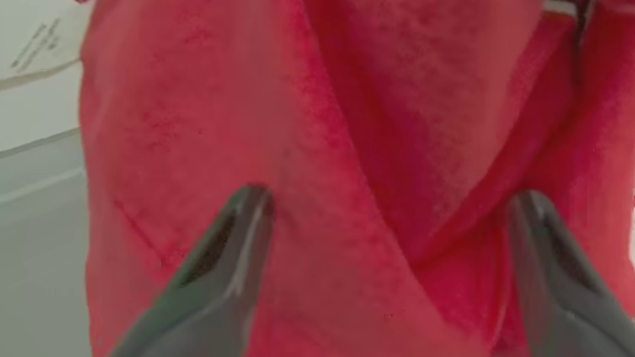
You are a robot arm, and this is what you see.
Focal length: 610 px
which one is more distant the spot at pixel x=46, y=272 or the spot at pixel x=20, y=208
the spot at pixel x=20, y=208
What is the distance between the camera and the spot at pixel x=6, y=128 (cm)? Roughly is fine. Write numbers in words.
seventy-five centimetres
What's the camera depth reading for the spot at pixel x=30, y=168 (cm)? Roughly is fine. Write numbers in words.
eighty centimetres
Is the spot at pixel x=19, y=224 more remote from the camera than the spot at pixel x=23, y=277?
yes
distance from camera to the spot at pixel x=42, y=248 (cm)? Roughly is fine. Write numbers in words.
seventy-two centimetres
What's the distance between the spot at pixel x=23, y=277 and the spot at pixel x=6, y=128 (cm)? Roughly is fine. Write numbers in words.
nineteen centimetres
